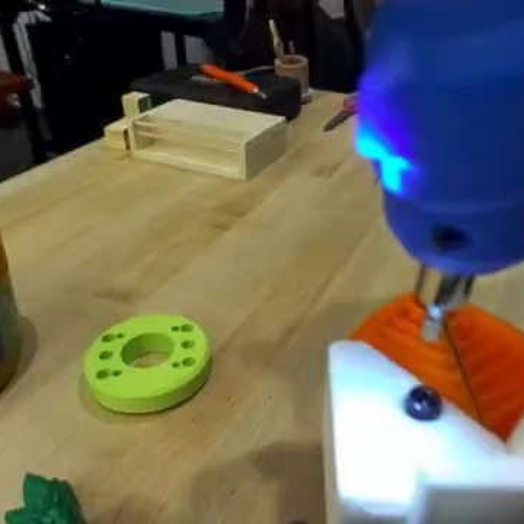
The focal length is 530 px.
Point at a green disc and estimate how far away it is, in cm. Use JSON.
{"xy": [149, 357], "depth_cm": 40.0}
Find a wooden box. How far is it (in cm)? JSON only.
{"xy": [189, 136], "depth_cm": 70.3}
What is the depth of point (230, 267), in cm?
51.2
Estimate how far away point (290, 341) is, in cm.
42.4
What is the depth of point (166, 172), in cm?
69.4
